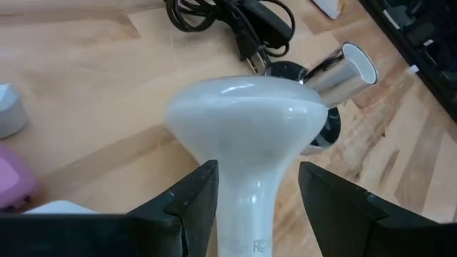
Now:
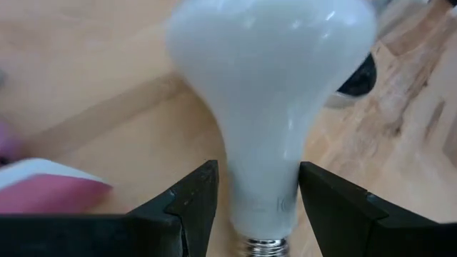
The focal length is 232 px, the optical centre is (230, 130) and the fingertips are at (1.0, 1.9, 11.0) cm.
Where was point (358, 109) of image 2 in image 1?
[324, 157]
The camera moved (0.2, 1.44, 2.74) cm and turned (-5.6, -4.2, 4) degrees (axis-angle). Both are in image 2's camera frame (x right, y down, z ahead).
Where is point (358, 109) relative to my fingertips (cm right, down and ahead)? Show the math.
Match in image 1: (324, 157)
Lens distortion: small
Without the rotation = (324, 157) rotated by (5.6, 4.2, -4) degrees = (345, 127)
Disparity in y = 127 - 109 = 18 px
Pixels from centre = 127 - 130 = -3 px
Depth = (focal length · move down - pixels from centre · move ahead) / disparity = (232 · 1.44 - (-3) · 2.74) / 18 = (334.08 - (-8.22)) / 18 = 342.3 / 18 = 19.0 cm
Right of the camera = (x - centre x) · depth / focal length = (358 - 230) · 19.0 / 232 = 10.5 cm
Down from the camera = (y - centre y) · depth / focal length = (109 - 130) · 19.0 / 232 = -1.7 cm
Offset = (right, down, depth) - fingertips = (10.5, -1.7, 19.0) - (1.0, 1.9, 11.0) = (9.5, -3.6, 8.0) cm
Between the fingers? no
